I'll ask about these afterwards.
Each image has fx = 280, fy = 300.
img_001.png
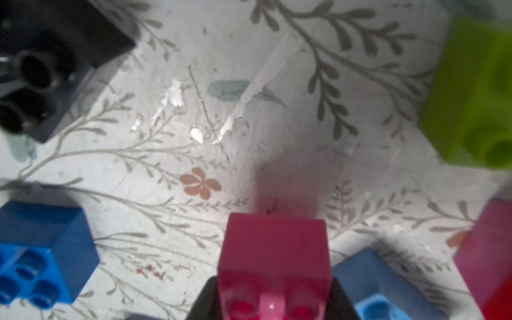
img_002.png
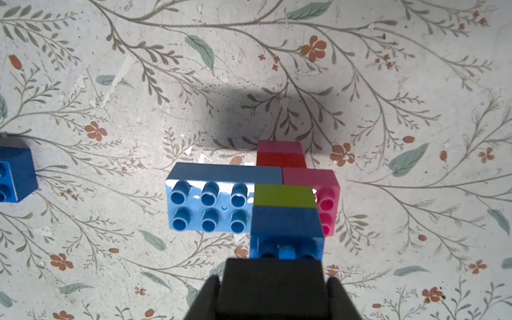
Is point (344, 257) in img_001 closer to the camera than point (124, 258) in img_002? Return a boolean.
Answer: true
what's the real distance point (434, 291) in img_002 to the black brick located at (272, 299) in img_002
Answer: roughly 25cm
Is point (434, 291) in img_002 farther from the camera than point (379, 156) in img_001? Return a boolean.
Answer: true
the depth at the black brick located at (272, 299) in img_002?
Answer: roughly 8cm
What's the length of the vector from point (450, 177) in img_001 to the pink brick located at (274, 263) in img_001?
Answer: roughly 7cm
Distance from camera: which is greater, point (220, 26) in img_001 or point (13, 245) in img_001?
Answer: point (13, 245) in img_001
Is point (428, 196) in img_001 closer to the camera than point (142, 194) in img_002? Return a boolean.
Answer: true
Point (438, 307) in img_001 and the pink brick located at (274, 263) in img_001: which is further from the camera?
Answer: point (438, 307) in img_001
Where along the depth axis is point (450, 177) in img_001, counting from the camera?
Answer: roughly 9cm
